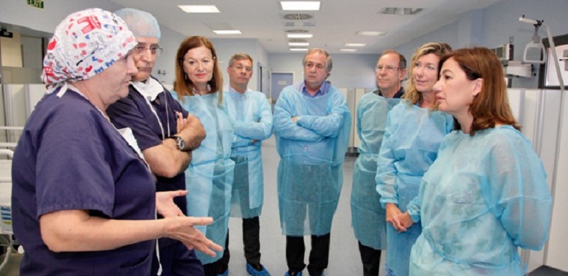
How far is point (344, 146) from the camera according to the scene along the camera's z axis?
2344mm

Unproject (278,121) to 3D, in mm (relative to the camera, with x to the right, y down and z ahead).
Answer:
(-32, -105, 2275)

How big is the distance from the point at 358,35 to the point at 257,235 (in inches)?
298

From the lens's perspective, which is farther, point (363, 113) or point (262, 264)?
point (262, 264)

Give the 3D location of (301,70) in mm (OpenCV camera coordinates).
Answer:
(673, -2664, 14234)

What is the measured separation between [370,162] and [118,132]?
151 centimetres

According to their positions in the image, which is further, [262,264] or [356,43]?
[356,43]

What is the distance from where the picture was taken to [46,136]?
0.75 m

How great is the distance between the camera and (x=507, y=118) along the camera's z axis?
110 centimetres

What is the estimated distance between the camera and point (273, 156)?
659 centimetres

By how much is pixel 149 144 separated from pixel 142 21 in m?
0.49

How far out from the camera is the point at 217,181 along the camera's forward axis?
1.85 m

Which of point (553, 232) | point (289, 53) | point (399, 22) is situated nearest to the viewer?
point (553, 232)

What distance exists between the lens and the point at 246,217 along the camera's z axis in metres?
2.46

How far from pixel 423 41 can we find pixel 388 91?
7887mm

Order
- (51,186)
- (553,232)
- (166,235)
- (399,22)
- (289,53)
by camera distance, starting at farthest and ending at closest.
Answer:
(289,53), (399,22), (553,232), (166,235), (51,186)

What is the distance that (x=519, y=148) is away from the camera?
1028mm

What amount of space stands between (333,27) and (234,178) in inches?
248

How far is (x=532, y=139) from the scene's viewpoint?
2.08 m

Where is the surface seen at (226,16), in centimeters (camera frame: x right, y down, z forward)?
(-110, -231, 684)

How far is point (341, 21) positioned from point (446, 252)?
6.66 meters

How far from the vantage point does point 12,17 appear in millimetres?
3822

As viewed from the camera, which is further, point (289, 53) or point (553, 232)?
point (289, 53)
